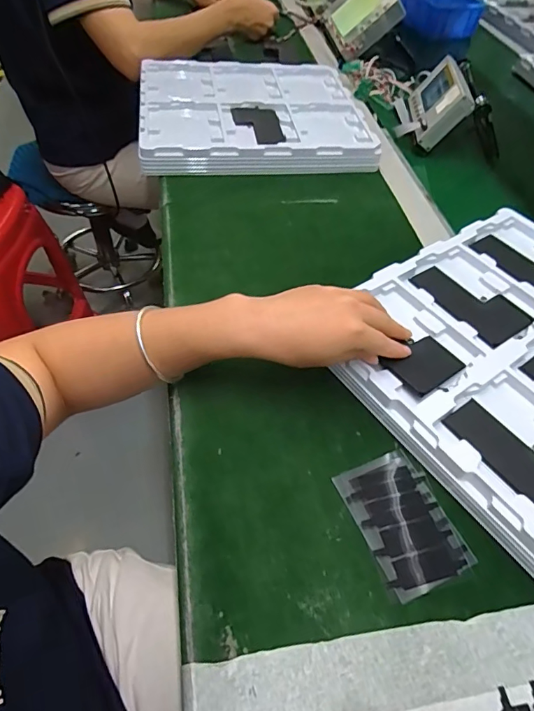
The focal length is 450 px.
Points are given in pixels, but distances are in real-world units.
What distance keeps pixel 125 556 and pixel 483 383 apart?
0.397m

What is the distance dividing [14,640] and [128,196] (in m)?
1.014

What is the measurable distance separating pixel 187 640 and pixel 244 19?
1.018m

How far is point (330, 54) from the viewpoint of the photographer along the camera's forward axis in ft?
3.318

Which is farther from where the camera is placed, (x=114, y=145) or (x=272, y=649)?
(x=114, y=145)

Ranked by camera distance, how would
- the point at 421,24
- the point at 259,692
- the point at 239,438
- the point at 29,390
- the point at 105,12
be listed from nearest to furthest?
the point at 259,692 → the point at 29,390 → the point at 239,438 → the point at 105,12 → the point at 421,24

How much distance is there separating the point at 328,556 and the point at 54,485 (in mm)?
984

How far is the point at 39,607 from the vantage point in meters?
0.255

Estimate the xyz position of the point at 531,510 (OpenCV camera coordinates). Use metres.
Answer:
(0.187, 0.109, 0.318)

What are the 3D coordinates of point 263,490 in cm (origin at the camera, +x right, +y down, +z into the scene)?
(-0.3, 10.1, 33.6)

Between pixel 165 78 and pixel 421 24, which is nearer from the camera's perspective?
pixel 165 78

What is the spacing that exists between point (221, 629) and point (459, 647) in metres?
0.152

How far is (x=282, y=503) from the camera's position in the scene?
13.09 inches

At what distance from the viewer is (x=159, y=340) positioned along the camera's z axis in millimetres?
350

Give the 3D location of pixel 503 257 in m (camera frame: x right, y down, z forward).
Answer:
(0.280, -0.116, 0.533)

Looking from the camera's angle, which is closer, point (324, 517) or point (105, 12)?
point (324, 517)

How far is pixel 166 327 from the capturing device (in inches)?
13.76

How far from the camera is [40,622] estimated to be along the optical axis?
10.16 inches

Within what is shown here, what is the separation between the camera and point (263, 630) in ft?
0.931

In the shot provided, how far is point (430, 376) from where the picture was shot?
387mm

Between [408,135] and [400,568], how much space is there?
0.623m

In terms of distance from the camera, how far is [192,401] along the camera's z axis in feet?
1.247

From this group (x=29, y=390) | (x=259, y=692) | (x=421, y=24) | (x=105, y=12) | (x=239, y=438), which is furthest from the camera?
(x=421, y=24)
